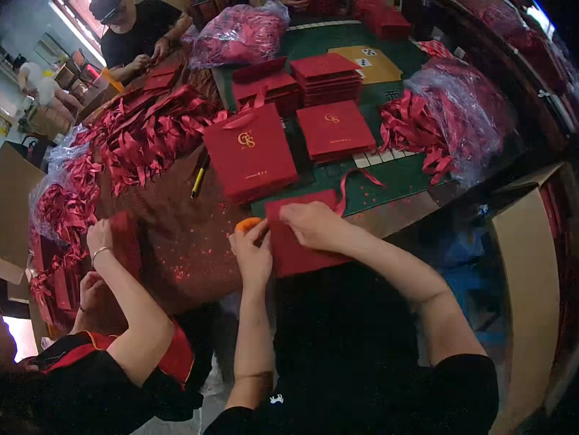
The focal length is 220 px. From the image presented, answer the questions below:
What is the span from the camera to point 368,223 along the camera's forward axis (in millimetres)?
401

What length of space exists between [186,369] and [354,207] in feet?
1.837

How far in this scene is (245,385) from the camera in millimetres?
293

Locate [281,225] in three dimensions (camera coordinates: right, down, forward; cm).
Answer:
(-1.4, 1.5, 38.7)

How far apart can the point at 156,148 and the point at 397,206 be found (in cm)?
58.5

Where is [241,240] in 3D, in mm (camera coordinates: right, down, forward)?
(-83, 39, 377)

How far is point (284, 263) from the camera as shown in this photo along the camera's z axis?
0.379 m

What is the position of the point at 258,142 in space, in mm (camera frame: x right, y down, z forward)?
(-55, -137, 389)

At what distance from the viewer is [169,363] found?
15.68 inches

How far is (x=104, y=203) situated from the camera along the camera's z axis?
0.528m

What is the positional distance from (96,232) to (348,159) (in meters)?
0.573

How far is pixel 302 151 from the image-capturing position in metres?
0.448

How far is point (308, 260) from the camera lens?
377 mm

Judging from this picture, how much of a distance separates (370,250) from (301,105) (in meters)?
0.357

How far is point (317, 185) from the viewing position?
43.6cm

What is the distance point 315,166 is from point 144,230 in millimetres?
443

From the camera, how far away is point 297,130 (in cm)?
45.9
